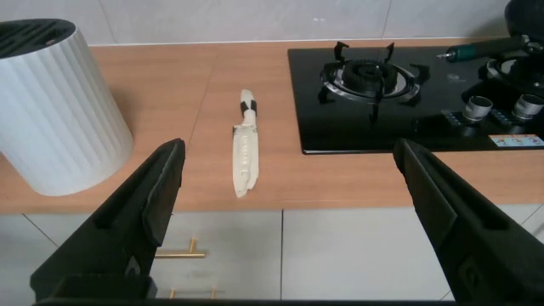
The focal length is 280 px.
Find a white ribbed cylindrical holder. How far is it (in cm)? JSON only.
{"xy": [55, 107], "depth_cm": 31.7}
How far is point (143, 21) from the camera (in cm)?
79.2
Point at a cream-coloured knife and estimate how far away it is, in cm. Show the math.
Location: (245, 155)
Edge pixels: (233, 143), (257, 143)
Span in pixels = 257 - 233 = 24 px
True span ≈ 4.0 cm
Depth = focal length · true span / span in pixels = 280 · 4.0 / 24 = 46.7 cm
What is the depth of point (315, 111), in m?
0.54
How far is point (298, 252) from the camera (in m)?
0.54
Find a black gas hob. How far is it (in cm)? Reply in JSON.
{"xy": [408, 85], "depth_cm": 60.9}
